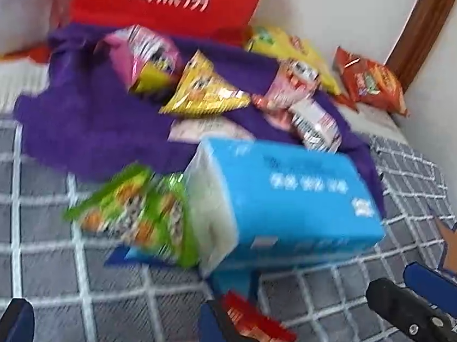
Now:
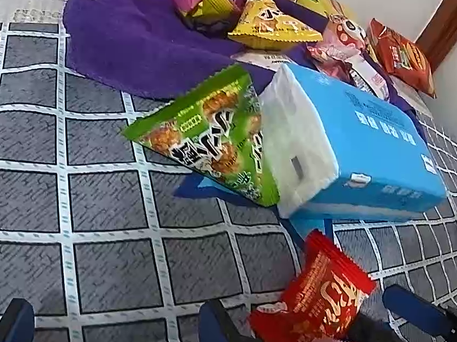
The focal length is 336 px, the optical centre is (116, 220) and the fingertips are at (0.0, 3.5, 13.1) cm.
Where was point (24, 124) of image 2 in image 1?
out of view
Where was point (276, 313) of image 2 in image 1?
out of view
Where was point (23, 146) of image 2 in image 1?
out of view
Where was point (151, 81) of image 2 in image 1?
[88, 166]
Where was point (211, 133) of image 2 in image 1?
[128, 214]
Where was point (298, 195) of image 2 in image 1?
[212, 258]
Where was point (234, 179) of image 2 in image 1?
[154, 249]
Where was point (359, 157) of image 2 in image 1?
[265, 222]
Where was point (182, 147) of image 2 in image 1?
[106, 228]
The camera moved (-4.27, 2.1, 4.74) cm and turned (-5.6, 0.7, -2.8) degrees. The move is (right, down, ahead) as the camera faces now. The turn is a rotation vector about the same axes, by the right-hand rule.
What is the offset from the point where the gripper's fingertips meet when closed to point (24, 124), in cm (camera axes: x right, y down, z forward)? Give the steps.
Match in image 1: out of view, so can't triangulate
Depth by eye ≈ 17.8 cm
Right of the camera ≈ -5.1 cm
Down from the camera ≈ -5.4 cm
Offset = (right, down, depth) − fingertips = (-5.1, -5.4, 17.8) − (0.0, 3.5, 13.1) = (-5.1, -8.9, 4.7) cm
Between the fingers? no
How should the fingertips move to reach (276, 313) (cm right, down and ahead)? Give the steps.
Match in image 1: out of view, so can't triangulate
Depth by eye ≈ 14.3 cm
Right of the camera ≈ 7.6 cm
Down from the camera ≈ 4.5 cm
Offset = (right, down, depth) − fingertips = (7.6, 4.5, 14.3) − (0.0, 3.5, 13.1) = (7.6, 1.0, 1.2) cm
Between the fingers? no
